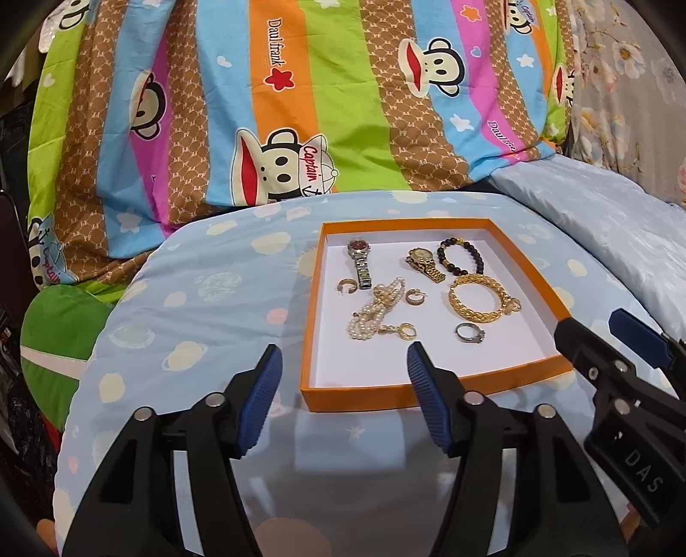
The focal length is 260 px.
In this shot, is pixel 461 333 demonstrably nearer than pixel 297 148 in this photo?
Yes

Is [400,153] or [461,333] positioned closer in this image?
[461,333]

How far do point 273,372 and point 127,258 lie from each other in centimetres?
54.1

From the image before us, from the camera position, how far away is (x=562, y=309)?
162 millimetres

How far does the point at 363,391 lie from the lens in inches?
5.40

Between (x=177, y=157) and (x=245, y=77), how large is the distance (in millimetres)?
233

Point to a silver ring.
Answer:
(468, 333)

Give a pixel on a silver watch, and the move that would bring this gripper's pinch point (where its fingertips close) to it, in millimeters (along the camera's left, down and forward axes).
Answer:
[361, 262], offset (-19, -51, 138)

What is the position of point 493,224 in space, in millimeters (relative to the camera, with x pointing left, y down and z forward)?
(-177, -63, 270)

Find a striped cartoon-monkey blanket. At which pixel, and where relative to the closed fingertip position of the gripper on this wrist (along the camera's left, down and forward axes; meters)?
[300, 107], offset (0.087, -0.388, 0.331)

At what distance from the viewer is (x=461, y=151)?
49.1 cm

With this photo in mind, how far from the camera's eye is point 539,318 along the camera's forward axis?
0.632 feet

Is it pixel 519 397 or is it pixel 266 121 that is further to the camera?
pixel 266 121

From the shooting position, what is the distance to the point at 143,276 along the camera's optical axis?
0.284 metres

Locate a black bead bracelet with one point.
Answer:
(460, 256)

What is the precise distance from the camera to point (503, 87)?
0.537 m

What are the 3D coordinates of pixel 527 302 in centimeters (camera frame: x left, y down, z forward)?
(-17.9, 2.4, 21.1)

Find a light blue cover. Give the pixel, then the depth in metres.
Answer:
[193,309], 0.234 metres

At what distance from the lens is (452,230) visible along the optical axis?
298 millimetres

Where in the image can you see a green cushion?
(60, 326)

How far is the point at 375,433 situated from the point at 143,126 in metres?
0.721

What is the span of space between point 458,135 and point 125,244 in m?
0.786

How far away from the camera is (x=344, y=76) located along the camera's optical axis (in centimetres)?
46.7
